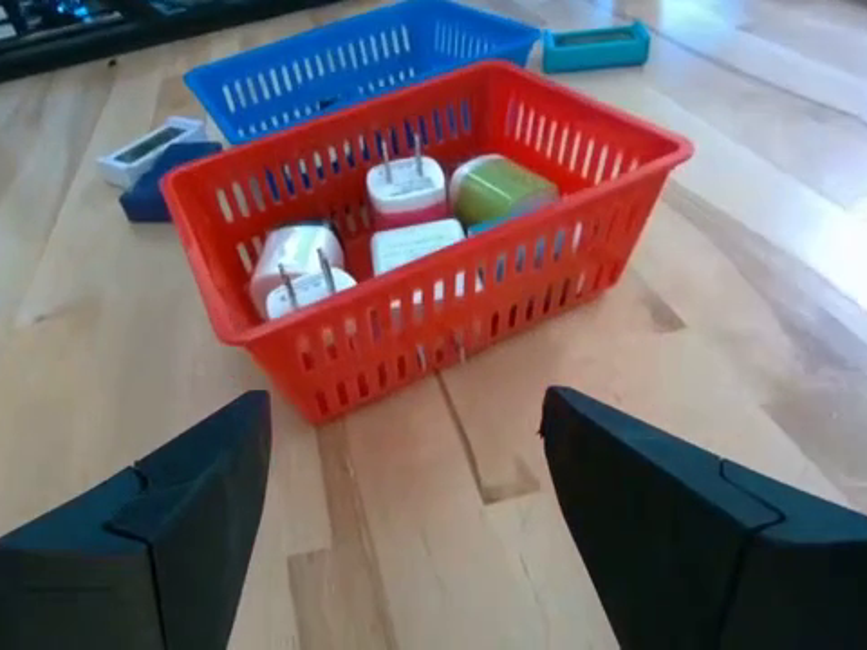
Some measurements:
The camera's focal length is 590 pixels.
<question>If you reflected this image in a mirror held along its bottom edge, would the reflection show the light blue charger at <593, 47> to the left or right of the white charger at <127, 163>?</question>
<answer>right</answer>
<question>Suppose the image is mirrored so that its left and right trade places. Is the light blue charger at <593, 47> then on the left or right side?</question>
<answer>left</answer>
<question>Relative to the gripper in the camera image, which side does the white charger at <127, 163> leave unoccupied, left or right?</question>
<answer>right</answer>
<question>If the photo were flipped upside down, which of the white charger at <127, 163> or the light blue charger at <593, 47> would end up nearer the bottom edge?</question>
<answer>the light blue charger</answer>
